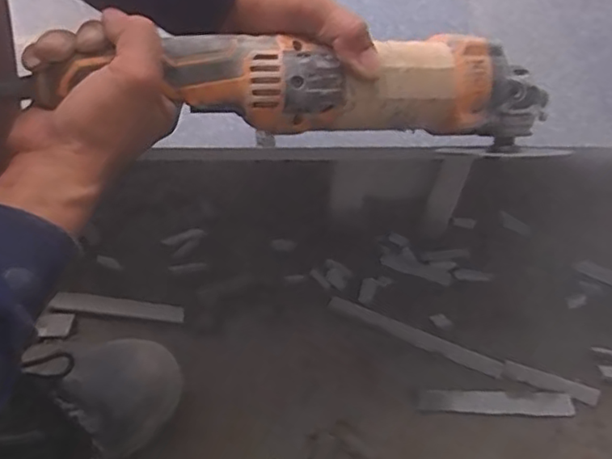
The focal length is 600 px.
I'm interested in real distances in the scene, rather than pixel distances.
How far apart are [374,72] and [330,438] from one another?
0.357m

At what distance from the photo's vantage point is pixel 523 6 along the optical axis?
65.6 cm

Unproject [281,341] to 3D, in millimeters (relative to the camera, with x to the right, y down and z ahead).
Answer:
(-26, 119, 637)

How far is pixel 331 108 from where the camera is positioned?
410 mm

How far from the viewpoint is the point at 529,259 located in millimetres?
714

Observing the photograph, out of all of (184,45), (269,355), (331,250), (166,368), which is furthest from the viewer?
(331,250)

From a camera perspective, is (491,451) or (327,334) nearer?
(491,451)

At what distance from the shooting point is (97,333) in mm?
644

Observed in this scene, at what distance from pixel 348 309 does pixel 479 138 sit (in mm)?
241

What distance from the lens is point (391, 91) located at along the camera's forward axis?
418 millimetres

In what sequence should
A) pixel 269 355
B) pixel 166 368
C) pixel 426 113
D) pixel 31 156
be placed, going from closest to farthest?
pixel 31 156, pixel 426 113, pixel 166 368, pixel 269 355

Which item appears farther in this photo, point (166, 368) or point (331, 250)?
point (331, 250)

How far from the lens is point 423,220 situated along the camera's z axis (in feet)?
2.340

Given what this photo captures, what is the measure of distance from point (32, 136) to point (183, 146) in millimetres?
198

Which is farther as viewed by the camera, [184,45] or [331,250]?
[331,250]

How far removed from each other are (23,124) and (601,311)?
1.974 ft

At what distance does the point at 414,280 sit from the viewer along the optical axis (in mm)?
683

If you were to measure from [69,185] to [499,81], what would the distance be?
0.303 meters

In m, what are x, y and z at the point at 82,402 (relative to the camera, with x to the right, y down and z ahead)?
(-0.198, 0.153, 0.523)

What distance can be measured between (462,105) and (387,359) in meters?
0.294

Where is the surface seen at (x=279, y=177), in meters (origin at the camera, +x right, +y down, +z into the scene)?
(-0.034, -0.067, 0.769)

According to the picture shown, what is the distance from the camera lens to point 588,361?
0.630 metres

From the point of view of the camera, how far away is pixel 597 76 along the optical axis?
1.931ft
